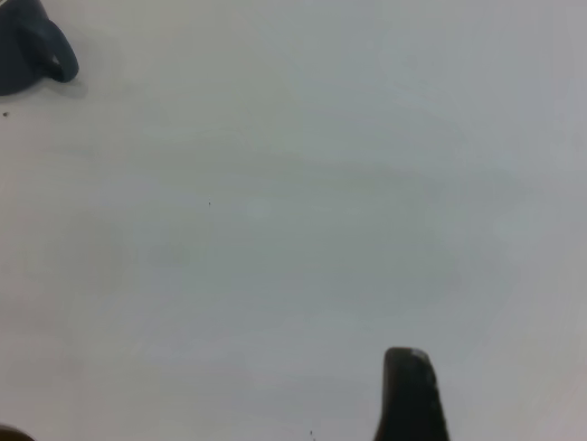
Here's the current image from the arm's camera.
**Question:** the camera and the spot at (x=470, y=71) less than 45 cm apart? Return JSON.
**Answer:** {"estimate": false}

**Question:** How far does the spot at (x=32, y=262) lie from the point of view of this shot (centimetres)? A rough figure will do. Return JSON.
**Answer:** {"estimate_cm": 50}

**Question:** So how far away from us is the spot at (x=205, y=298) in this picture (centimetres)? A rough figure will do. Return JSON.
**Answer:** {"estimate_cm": 49}

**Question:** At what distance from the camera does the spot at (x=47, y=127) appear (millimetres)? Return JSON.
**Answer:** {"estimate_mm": 556}

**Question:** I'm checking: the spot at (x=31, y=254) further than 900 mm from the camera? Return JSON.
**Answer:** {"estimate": false}

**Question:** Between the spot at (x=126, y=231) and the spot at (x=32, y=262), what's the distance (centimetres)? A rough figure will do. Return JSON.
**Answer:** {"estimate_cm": 7}

